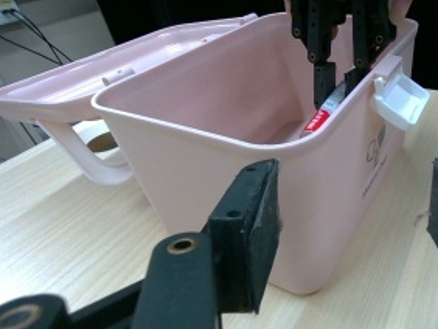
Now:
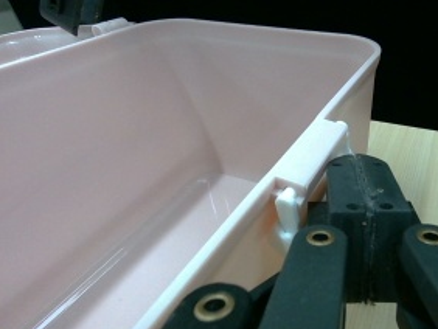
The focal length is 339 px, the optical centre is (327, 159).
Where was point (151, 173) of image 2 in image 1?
[263, 114]
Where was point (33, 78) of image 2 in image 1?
[218, 47]
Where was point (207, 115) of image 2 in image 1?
[298, 77]
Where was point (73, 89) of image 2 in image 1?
[233, 54]
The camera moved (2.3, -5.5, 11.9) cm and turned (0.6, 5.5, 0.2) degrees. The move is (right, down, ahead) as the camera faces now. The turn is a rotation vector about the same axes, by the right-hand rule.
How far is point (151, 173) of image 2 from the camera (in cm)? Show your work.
Same point in image 1: (263, 114)
Lens distortion: small
Without the rotation = (263, 114) rotated by (-0.6, -5.5, -0.2) degrees = (229, 117)
Shift in x = 229 - 151 = 78 px
Pixels from centre = 229 - 327 = -98 px
Depth = (focal length * move right - pixels from centre * move ahead) / shift = (339 * 2.3 - (-98) * 11.9) / 78 = (779.7 - (-1166.2)) / 78 = 1945.9 / 78 = 24.9 cm
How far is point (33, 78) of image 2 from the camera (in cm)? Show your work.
Same point in image 1: (218, 47)
Lens distortion: small
Without the rotation = (218, 47) rotated by (-0.6, -5.5, -0.2) degrees = (181, 47)
Shift in x = 181 - 33 = 148 px
Pixels from centre = 181 - 327 = -146 px
Depth = (focal length * move right - pixels from centre * move ahead) / shift = (339 * 2.3 - (-146) * 11.9) / 148 = (779.7 - (-1737.4)) / 148 = 2517.1 / 148 = 17.0 cm
